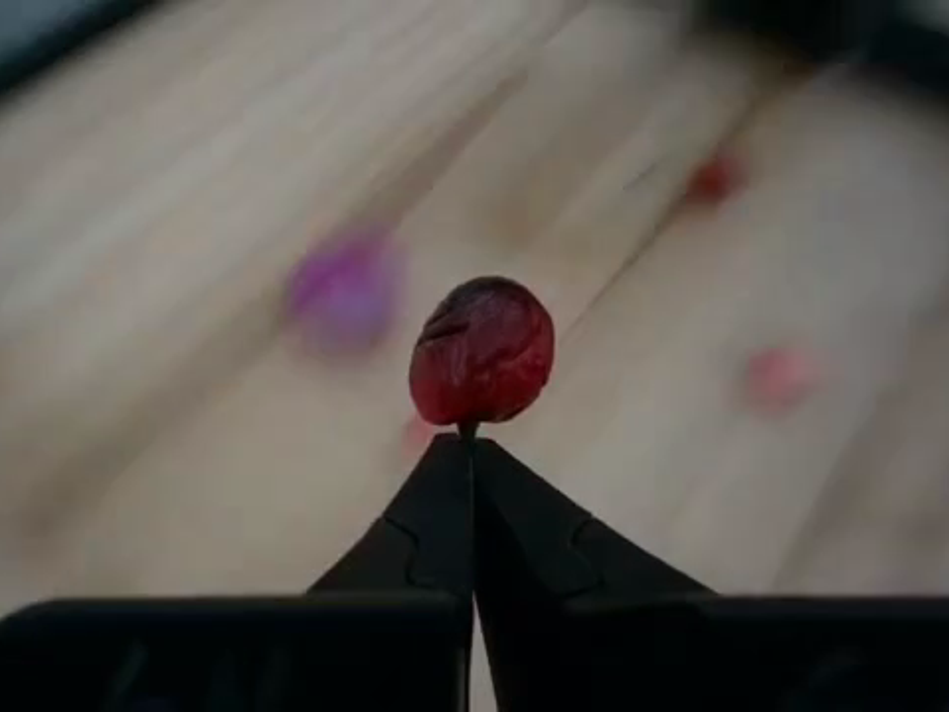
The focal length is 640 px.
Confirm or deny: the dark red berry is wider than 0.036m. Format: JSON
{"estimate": false}
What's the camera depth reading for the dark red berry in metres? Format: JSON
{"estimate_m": 0.105}
